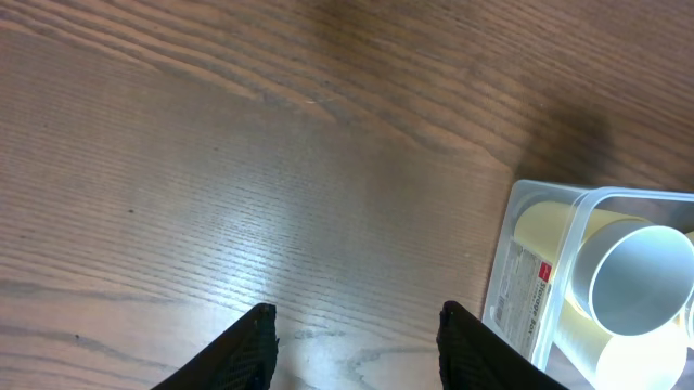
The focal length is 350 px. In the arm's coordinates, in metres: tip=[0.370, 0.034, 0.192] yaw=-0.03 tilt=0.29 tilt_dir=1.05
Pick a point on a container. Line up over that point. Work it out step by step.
Container: pixel (534, 267)
Spot straight below the gripper: (314, 188)
Error right in the picture ≈ 0.157 m
Error up in the picture ≈ -0.049 m
Picture right, in the arm's axes = (cos(yaw), sin(yaw)) = (cos(-0.03), sin(-0.03)) = (1.000, -0.030)
Picture up, in the arm's axes = (-sin(yaw), cos(yaw)) = (0.030, 1.000)
Move = error right × picture right + error up × picture up = 0.157 × (1.000, -0.030) + (-0.049) × (0.030, 1.000) = (0.156, -0.054) m
Target = tip + move = (0.370, 0.034) + (0.156, -0.054) = (0.526, -0.020) m
Distance to move = √(0.156² + (-0.054)²) = 0.165 m
Lined up before the move (within 0.02 m)? 0.165 ≥ 0.02, so no
